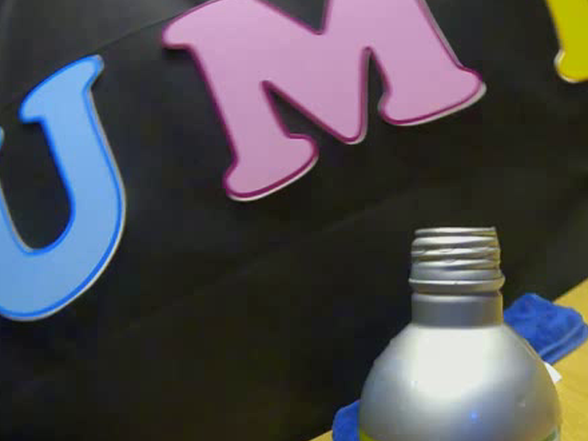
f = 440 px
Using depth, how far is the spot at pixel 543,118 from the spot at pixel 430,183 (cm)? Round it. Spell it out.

Twenty-one centimetres.

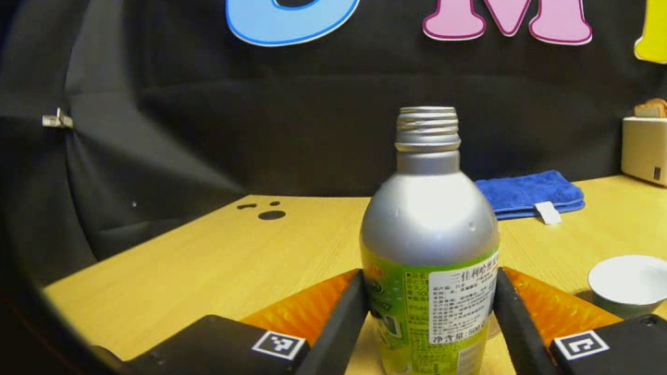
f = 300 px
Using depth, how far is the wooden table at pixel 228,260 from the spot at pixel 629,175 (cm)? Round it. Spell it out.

Seventy-nine centimetres.

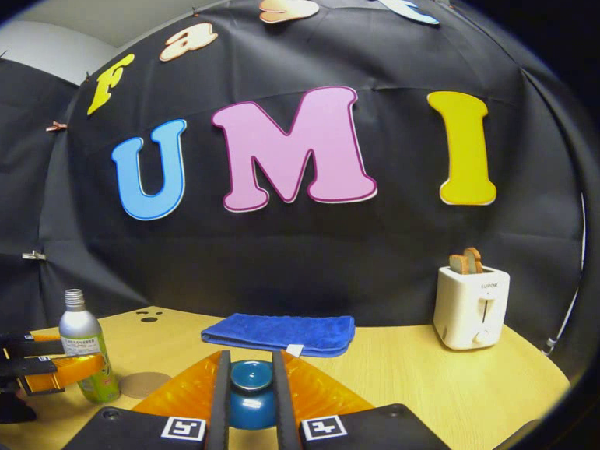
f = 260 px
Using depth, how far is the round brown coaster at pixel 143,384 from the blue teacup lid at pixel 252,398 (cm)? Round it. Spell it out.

Thirty-eight centimetres.

